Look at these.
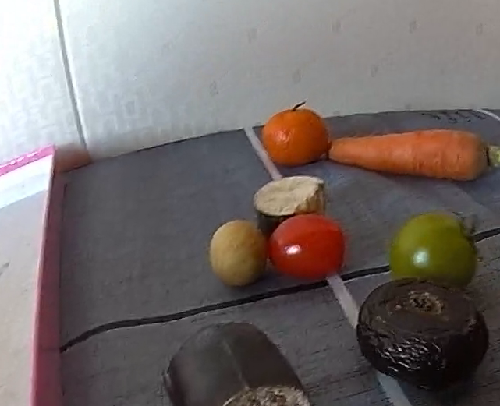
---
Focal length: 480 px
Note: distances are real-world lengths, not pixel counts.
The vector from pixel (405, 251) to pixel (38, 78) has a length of 0.294 m.
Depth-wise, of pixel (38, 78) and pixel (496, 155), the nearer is pixel (496, 155).
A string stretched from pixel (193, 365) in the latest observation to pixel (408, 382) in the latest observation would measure 0.063 m.
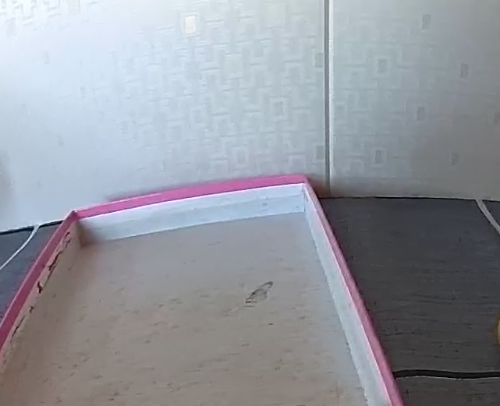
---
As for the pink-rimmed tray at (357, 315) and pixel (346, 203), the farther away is pixel (346, 203).
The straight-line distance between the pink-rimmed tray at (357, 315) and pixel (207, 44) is 0.247 m.
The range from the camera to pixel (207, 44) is 0.356 m.
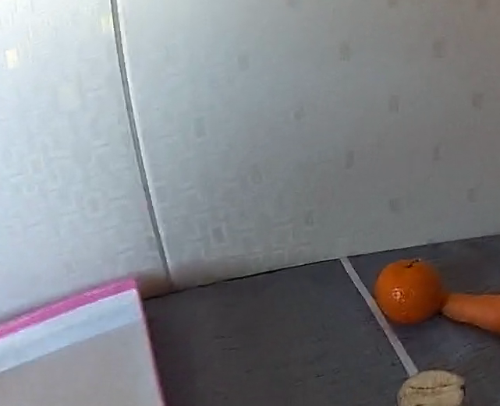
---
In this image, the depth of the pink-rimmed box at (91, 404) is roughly 0.244 m.
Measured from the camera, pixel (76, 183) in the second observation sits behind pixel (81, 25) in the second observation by 0.056 m.
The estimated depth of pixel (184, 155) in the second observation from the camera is 0.393 m.
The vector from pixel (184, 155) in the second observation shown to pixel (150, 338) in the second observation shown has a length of 0.181 m.
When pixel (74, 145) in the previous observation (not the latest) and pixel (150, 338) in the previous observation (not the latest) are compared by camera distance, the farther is pixel (74, 145) in the previous observation (not the latest).
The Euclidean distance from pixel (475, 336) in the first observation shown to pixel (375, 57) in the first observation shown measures 0.287 m.
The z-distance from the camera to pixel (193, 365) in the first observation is 0.120 m.
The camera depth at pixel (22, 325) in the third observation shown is 0.294 m.
